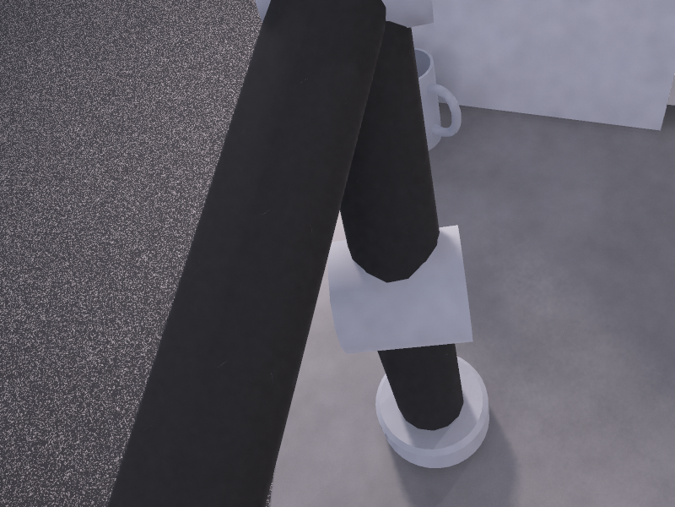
Operator: quick q: the spot at pixel 159,308 farther from cam than the spot at pixel 332,330? Reply YES or NO.
Robot: YES
Operator: Quick one: the spot at pixel 118,435 nearer the lens than the spot at pixel 668,101? Reply YES or NO.
Robot: NO
Operator: What distance separates the spot at pixel 473,84 from the camera?
Robot: Close to 69 centimeters.
Operator: Would the spot at pixel 227,461 be farther from the viewpoint than the spot at pixel 42,306? Reply YES or NO.
Robot: NO
Operator: Tell me the distance between the spot at pixel 118,435 and the spot at pixel 332,330.
Robot: Close to 109 centimeters.
Operator: I'd like to know the distance between the spot at pixel 473,84 and the spot at pixel 227,461.
Robot: Best guess: 60 centimeters.
